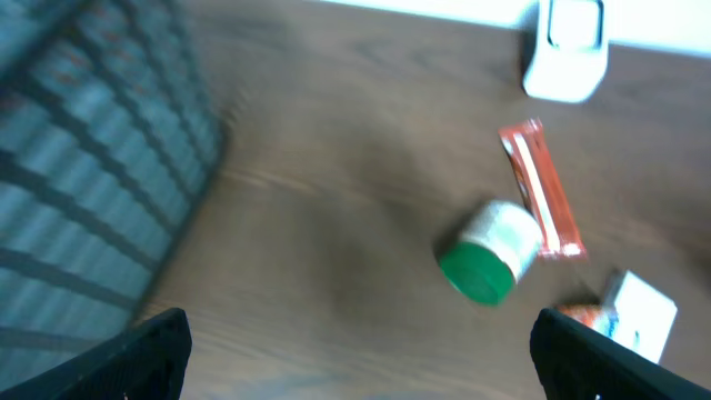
the green cap @ (478, 272) distance from fingertips: 252 mm
